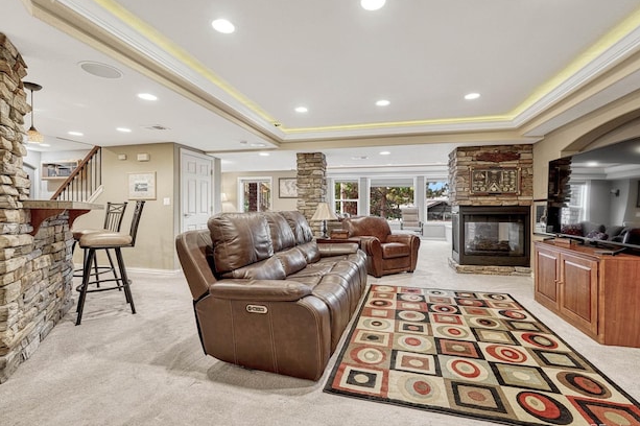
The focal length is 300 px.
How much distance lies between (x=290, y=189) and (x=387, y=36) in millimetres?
7104

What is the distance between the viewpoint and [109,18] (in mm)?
2023

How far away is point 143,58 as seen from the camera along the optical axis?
7.94 ft

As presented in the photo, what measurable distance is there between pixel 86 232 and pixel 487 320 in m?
4.34

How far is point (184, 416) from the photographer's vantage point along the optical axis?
1518 mm

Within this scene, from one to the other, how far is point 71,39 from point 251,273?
76.9 inches

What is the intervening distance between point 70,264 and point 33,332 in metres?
1.12

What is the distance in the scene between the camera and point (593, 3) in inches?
75.1

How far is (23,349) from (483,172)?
577 centimetres

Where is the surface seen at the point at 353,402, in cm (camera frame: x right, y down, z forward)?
(18, 104, 161)

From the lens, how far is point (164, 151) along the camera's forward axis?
501 centimetres

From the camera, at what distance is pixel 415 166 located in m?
8.76

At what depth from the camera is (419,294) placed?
355cm

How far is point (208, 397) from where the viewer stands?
1.67 meters

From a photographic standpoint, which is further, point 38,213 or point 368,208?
point 368,208

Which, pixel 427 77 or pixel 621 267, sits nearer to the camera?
pixel 621 267

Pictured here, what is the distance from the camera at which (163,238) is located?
503 cm

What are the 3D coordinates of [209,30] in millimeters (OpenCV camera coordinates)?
(-832, -1373, 2248)

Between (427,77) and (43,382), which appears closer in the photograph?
(43,382)

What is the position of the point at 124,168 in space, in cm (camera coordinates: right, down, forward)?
(-342, -78, 524)

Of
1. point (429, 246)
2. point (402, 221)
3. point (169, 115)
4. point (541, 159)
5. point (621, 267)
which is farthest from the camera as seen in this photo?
point (402, 221)

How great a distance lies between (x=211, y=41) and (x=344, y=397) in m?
2.72

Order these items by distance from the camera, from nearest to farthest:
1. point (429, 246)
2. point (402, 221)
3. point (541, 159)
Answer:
1. point (541, 159)
2. point (429, 246)
3. point (402, 221)
